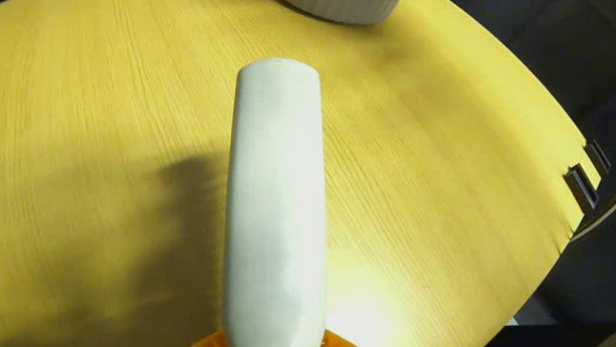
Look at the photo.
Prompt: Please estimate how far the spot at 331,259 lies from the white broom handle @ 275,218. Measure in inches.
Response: 3.8 inches or so.

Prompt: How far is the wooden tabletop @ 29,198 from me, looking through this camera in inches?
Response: The depth is 5.7 inches.

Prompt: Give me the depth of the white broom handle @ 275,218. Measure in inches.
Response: About 4.1 inches.

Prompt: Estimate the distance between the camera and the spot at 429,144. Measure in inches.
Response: It's roughly 10.5 inches from the lens.

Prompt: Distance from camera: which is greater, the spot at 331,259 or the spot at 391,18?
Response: It's the spot at 391,18.

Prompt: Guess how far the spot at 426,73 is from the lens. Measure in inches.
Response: About 12.7 inches from the camera.

